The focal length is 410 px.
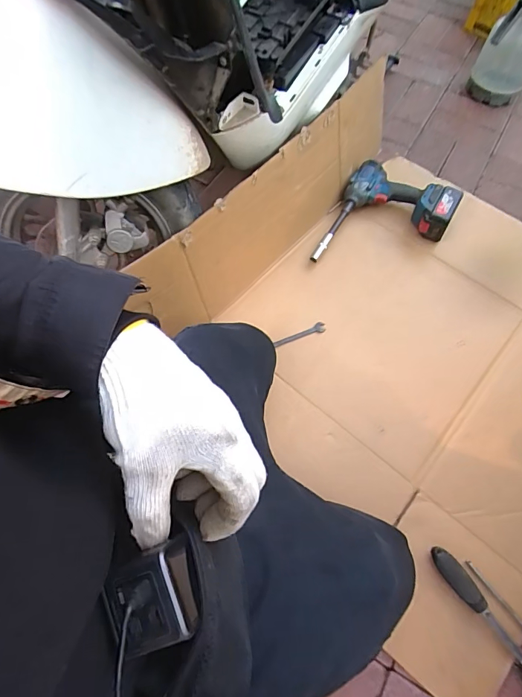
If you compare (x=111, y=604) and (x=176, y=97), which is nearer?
(x=111, y=604)

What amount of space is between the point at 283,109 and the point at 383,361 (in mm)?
503

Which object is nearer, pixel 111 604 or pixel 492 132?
pixel 111 604

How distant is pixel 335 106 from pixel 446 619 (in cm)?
94.1

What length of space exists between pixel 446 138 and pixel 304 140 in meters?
0.582

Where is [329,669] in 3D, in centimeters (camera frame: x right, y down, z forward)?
(6.8, 32.1, 41.3)

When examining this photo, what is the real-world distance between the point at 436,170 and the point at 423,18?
2.341 ft

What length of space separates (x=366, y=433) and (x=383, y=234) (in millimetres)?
485

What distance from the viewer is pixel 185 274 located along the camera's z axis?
731 mm

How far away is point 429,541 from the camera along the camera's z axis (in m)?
0.682

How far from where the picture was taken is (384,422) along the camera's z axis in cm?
77.5

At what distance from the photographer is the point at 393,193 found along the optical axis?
97.9cm

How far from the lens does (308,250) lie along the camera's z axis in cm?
93.2

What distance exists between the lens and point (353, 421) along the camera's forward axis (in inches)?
30.57

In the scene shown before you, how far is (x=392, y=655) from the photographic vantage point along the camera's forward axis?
0.623 meters

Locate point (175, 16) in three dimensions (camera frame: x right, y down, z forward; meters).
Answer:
(-0.137, -0.533, 0.664)

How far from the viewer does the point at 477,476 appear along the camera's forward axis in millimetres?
730

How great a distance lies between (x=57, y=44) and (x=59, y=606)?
0.553m

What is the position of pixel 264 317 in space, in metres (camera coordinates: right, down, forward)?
(0.007, -0.064, 0.862)

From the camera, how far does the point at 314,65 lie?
2.554 feet

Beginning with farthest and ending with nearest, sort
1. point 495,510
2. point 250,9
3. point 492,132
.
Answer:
1. point 492,132
2. point 250,9
3. point 495,510

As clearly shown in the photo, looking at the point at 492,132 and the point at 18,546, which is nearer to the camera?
the point at 18,546

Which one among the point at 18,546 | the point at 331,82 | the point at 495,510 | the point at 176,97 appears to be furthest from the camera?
the point at 331,82
